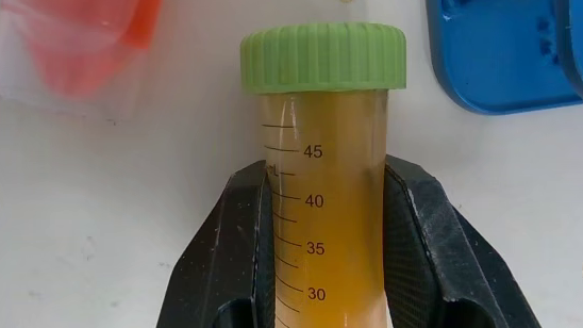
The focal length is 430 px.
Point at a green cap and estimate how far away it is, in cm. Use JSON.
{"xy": [342, 56], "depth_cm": 7.7}
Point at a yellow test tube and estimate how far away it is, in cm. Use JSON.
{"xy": [322, 78], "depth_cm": 7.8}
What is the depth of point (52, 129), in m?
0.096
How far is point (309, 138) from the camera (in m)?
0.081
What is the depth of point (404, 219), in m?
0.074
